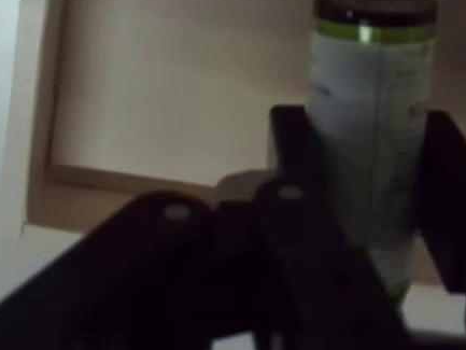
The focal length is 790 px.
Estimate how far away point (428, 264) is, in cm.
18.1
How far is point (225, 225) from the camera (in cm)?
12.7
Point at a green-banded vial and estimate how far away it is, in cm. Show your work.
Location: (372, 96)
Endpoints: (321, 138), (421, 147)
Size in the image = √((421 − 321)² + (147 − 138)²) = 100 px
True size ≈ 2.0 cm
Distance from the camera = focal length × true size / size in the image = 790 × 2.0 / 100 = 15.8 cm
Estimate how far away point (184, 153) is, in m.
0.217
